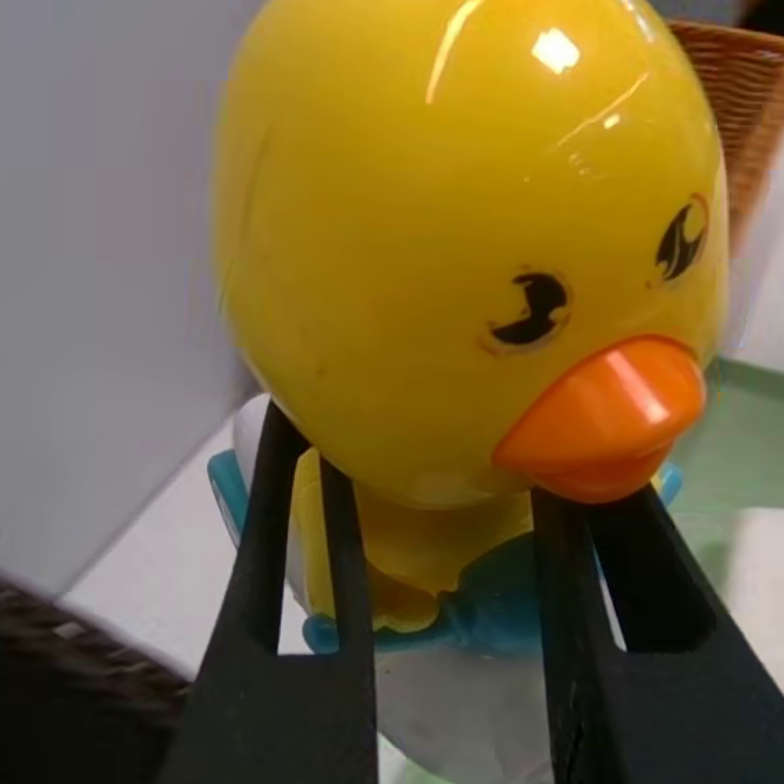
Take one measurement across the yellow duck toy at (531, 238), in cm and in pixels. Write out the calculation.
Real size ≈ 6.1 cm
Edges: (228, 322), (724, 185)
Size in pixels = √((724 − 228)² + (322 − 185)²) = 515 px
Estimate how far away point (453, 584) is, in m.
0.138
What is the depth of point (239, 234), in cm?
10.8
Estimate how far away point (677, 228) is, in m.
0.095
